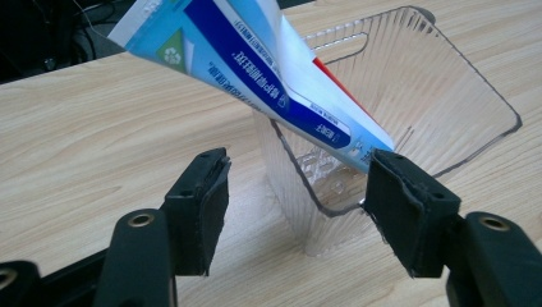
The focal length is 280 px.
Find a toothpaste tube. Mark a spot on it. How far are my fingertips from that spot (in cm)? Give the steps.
Where the fingertips would meet: pixel (294, 172), depth ≈ 11.4 cm
Toothpaste tube: pixel (228, 41), depth ≈ 9.3 cm
Ahead = object depth − fingertip depth = 9.3 − 11.4 = -2.1 cm
Right of the fingertips ≈ -2.4 cm
Down from the fingertips ≈ -4.5 cm
Distance = √(ahead² + right² + down²) = √((-2.1)² + (-2.4)² + (-4.5)²) = 5.5 cm
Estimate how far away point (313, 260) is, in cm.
20.0
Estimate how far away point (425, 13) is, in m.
0.347
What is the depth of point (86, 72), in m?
0.306
